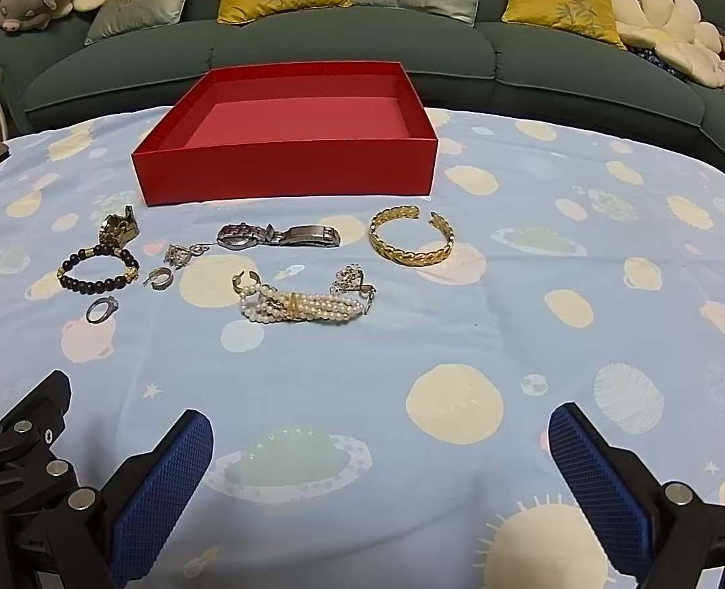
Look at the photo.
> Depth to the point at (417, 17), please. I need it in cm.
about 96.7 cm
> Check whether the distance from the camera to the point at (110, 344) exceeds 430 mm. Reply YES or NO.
NO
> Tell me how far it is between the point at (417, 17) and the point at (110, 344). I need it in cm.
about 114.6 cm
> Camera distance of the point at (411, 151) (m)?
about 0.290 m
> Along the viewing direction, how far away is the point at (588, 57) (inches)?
about 33.2 in
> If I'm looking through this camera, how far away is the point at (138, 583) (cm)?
about 12.4 cm
